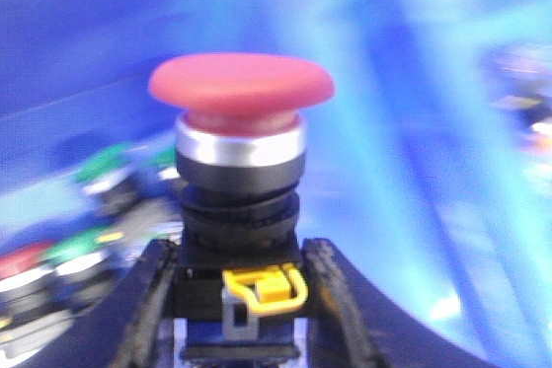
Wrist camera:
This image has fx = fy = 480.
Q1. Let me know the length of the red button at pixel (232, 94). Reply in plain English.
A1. 38 millimetres.

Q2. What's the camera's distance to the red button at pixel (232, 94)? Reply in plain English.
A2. Roughly 93 millimetres.

